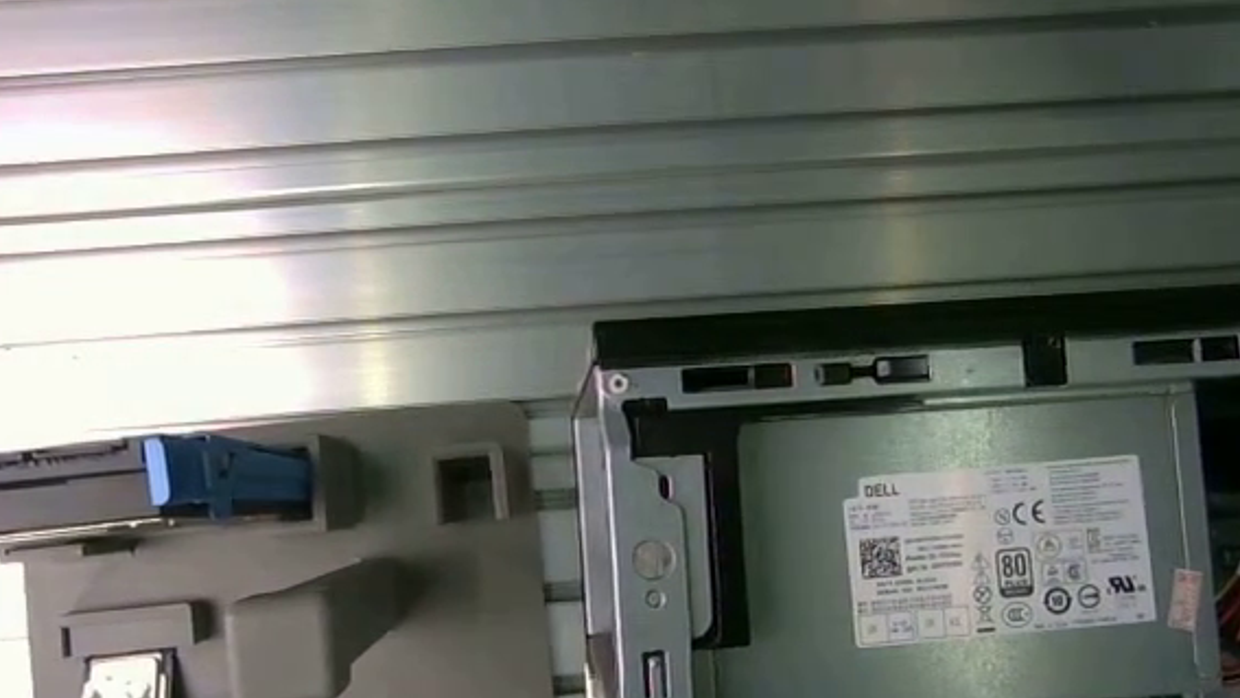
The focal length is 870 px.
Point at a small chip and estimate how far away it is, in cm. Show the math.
Pixel: (127, 685)
Edge pixels: (82, 696), (167, 696)
Size in pixels = 167 − 82 = 85 px
True size ≈ 3.5 cm
Distance = focal length × true size / size in pixels = 870 × 3.5 / 85 = 35.8 cm
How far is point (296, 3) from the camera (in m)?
0.384
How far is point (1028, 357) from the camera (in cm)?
21.0
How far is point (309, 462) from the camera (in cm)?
33.2
